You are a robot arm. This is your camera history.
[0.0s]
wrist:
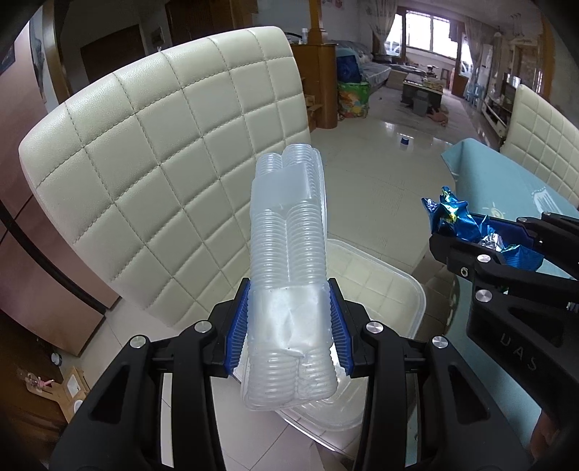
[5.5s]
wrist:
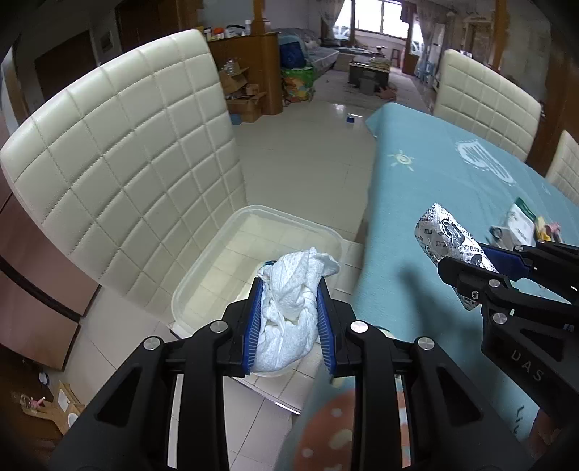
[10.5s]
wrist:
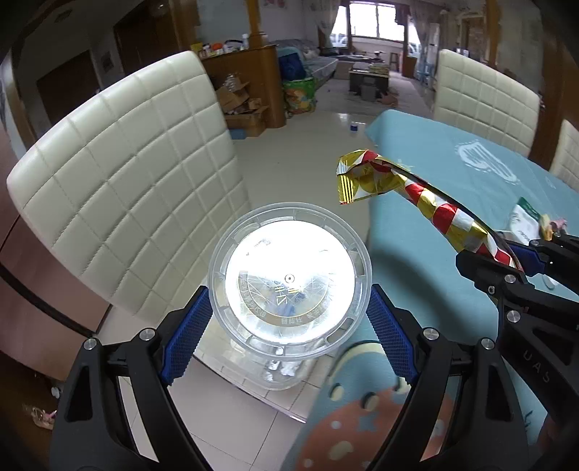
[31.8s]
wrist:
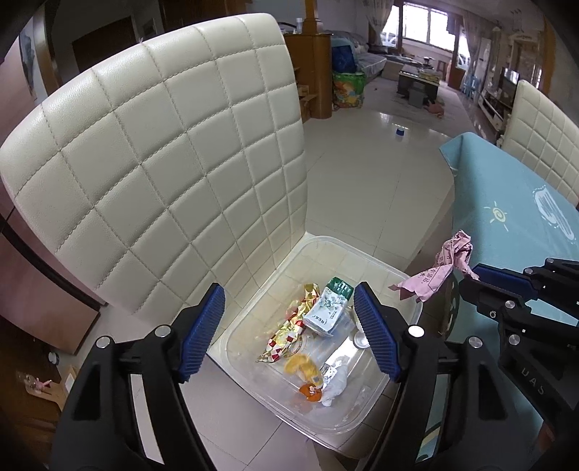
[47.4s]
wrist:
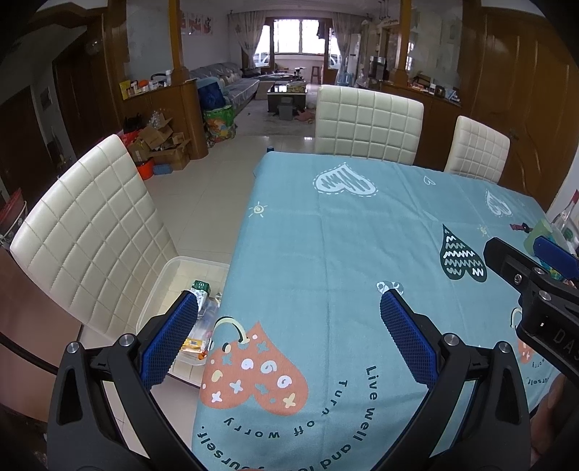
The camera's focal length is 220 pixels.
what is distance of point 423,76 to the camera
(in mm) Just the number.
1641
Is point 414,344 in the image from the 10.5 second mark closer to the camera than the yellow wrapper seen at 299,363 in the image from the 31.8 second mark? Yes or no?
yes
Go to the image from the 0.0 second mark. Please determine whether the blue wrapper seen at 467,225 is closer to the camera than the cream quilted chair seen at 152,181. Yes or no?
yes
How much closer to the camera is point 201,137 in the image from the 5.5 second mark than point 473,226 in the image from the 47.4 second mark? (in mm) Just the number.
99
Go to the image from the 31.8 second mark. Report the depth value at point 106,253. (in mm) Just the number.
168
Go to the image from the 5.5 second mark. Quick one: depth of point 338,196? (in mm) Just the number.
1317
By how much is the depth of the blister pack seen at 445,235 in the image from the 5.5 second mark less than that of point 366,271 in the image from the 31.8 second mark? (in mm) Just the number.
249
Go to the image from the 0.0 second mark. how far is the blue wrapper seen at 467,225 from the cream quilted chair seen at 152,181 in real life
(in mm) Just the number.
268
